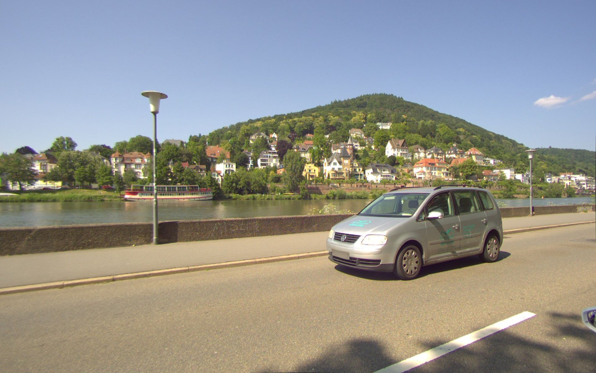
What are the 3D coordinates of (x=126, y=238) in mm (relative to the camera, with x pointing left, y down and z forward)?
(4579, 1264, 8044)

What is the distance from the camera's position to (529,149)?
19265 mm

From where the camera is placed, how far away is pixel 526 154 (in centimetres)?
1915

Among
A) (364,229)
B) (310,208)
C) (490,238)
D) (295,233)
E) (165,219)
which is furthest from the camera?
(310,208)

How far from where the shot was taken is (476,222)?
635 centimetres

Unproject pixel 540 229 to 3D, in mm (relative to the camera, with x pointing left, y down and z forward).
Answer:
(-9985, 1628, 12713)

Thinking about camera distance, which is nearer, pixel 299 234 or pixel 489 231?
pixel 489 231

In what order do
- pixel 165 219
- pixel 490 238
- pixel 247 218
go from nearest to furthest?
pixel 490 238 < pixel 165 219 < pixel 247 218

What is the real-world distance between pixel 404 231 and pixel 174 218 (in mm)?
6535

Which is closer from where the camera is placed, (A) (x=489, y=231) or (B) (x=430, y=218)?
(B) (x=430, y=218)

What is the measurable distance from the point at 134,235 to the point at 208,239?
75.5 inches

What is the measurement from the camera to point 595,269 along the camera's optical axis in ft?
19.1

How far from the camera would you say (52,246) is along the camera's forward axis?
7.29 metres

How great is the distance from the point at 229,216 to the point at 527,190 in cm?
1917

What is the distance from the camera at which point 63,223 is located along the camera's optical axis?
297 inches

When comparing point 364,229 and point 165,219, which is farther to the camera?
point 165,219

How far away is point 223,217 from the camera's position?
371 inches

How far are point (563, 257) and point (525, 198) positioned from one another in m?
14.7

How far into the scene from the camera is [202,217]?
9388 mm

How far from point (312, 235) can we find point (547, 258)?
5.98 metres

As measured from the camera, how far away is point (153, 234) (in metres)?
8.29

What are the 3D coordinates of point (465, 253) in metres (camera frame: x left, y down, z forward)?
(-3.37, 1.26, 6.22)

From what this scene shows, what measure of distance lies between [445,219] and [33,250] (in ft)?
29.9
